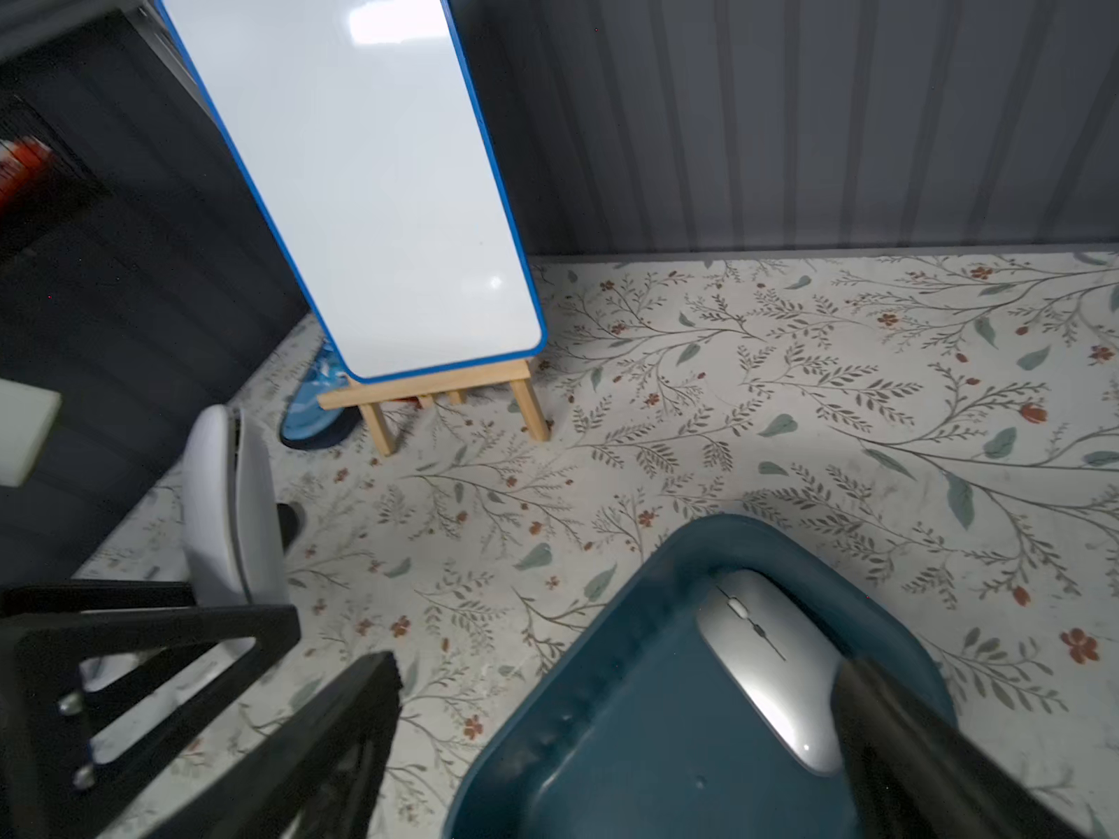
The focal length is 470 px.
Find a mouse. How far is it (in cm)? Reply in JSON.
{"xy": [778, 656], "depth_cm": 27.3}
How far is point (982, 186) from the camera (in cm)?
43.0
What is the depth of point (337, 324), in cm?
42.0
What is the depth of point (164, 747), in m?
0.158
